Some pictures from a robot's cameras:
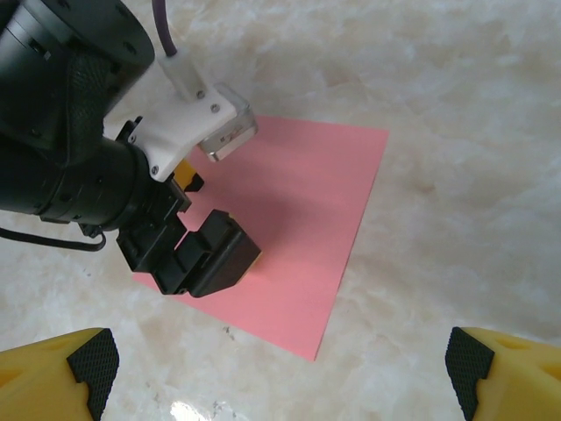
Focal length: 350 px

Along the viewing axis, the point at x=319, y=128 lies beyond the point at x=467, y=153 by 5.8cm.
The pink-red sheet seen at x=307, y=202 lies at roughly 29.9cm from the camera.
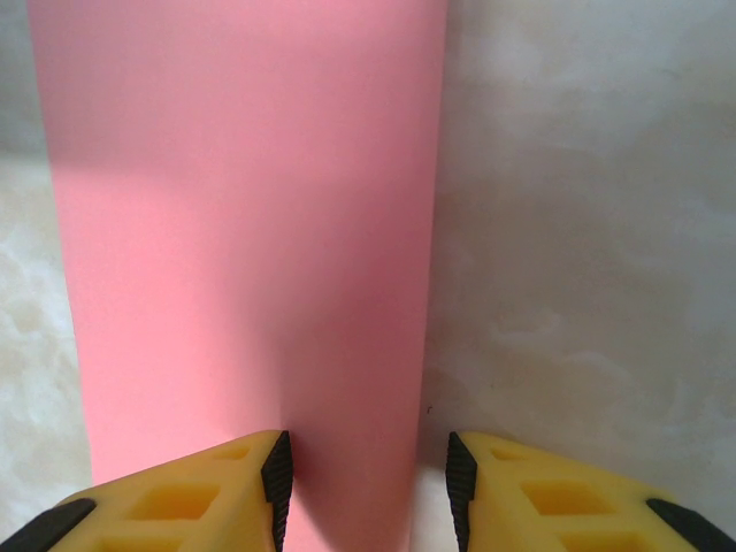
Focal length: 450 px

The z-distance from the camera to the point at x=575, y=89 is 7.3cm.
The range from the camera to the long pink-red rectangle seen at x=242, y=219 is 9.4cm.
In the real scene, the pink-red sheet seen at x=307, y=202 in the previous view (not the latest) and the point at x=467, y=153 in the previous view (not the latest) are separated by 13.2cm, point to point.
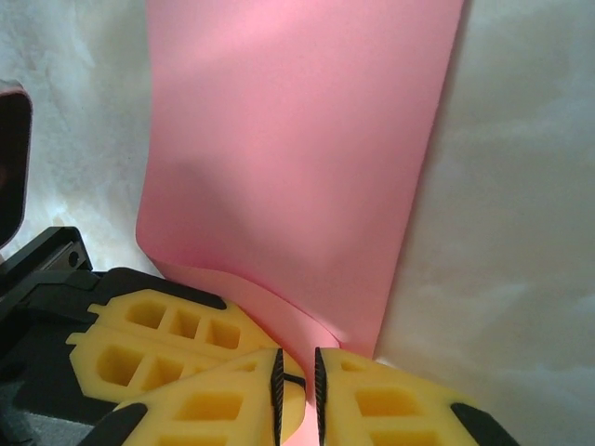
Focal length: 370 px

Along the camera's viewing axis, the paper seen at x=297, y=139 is 9.2cm out.
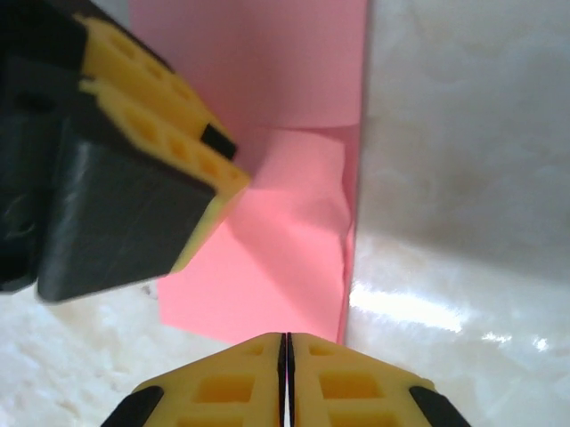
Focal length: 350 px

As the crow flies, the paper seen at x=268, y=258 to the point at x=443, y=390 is 8.3cm.
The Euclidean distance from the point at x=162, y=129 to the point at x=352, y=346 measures 10.7cm.
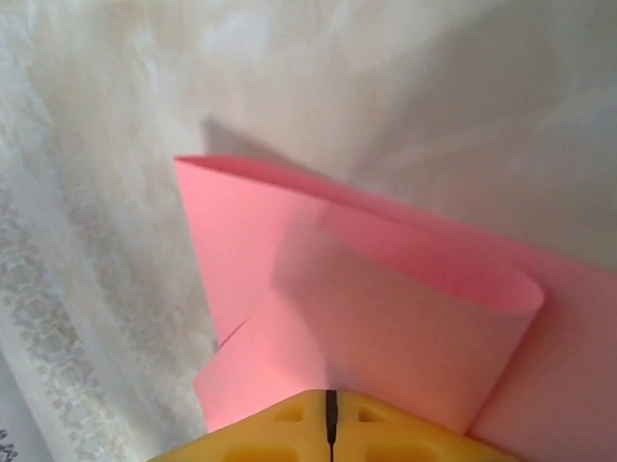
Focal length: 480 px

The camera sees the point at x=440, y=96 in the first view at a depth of 29.0cm.
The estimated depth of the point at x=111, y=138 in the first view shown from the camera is 43.0cm.
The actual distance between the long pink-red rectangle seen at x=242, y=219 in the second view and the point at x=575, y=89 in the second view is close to 6.6cm.
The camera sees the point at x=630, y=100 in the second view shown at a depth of 7.1cm.
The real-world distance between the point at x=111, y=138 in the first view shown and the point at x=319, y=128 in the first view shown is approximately 27.1cm.
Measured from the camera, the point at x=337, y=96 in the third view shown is 8.1cm away.
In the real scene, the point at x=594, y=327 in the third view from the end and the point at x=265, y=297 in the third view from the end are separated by 8.2cm, point to point.
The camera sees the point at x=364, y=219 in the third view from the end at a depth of 8.6cm.
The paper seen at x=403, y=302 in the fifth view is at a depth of 7.4cm.
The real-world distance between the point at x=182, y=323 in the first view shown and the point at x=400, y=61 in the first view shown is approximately 30.7cm.
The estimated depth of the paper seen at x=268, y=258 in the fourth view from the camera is 14.5cm.
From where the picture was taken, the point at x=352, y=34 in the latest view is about 6.2cm away.
